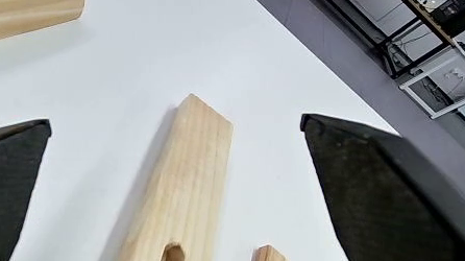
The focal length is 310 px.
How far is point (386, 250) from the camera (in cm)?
6.3
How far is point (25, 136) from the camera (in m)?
0.08
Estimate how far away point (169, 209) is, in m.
0.14
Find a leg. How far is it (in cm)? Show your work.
Location: (181, 222)
Opposite edges: (128, 201), (215, 241)
Size in pixels = √((215 - 128)² + (241 - 201)²) = 96 px
True size ≈ 4.6 cm
Depth = focal length · true size / size in pixels = 310 · 4.6 / 96 = 14.9 cm
